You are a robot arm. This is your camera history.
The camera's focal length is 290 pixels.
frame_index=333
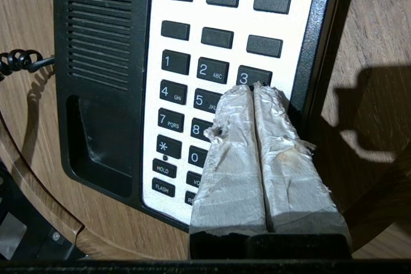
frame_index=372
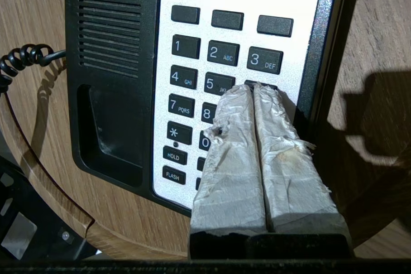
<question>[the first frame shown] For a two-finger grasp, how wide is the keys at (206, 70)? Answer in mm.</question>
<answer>I'd say 10 mm.</answer>
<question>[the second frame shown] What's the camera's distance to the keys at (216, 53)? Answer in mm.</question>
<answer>Roughly 138 mm.</answer>
